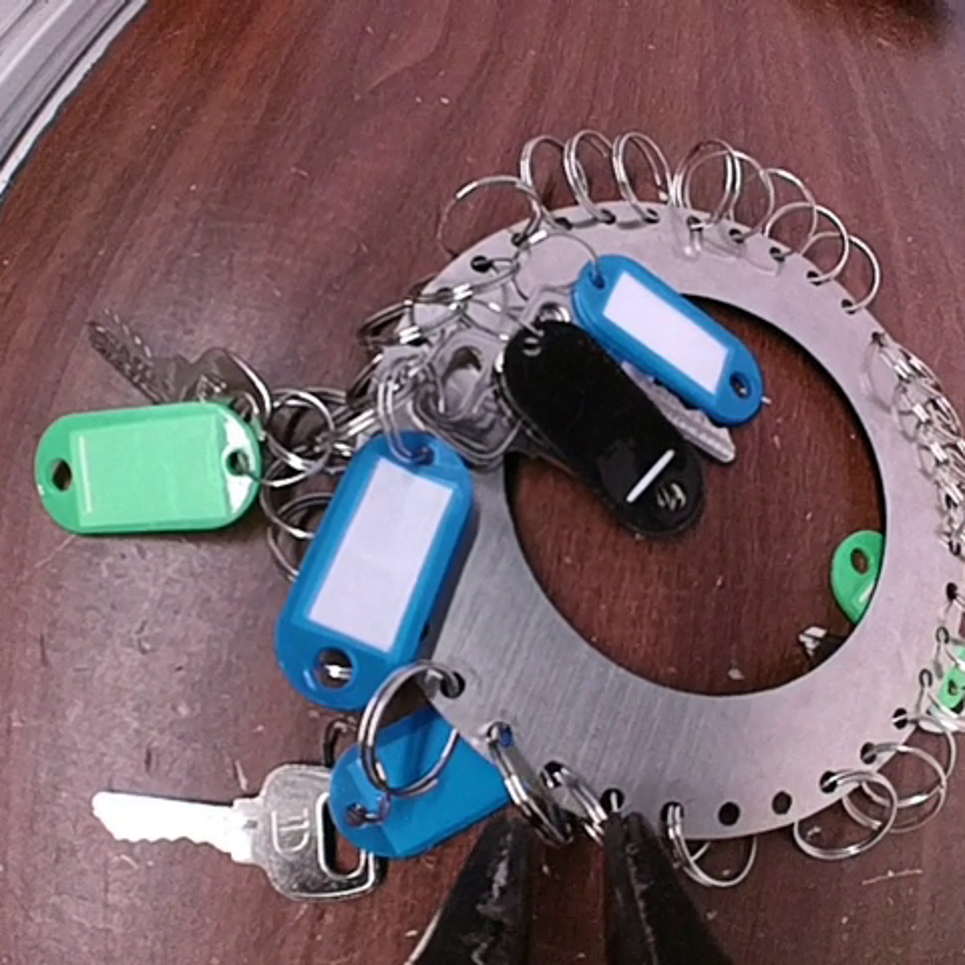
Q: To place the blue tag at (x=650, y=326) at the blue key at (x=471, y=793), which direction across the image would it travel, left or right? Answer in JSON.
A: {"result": "left"}
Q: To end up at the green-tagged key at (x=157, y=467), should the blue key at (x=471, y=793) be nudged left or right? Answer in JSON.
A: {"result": "left"}
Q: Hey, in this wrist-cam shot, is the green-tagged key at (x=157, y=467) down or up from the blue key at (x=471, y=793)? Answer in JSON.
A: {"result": "up"}
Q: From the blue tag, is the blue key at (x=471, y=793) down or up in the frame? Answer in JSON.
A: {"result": "down"}
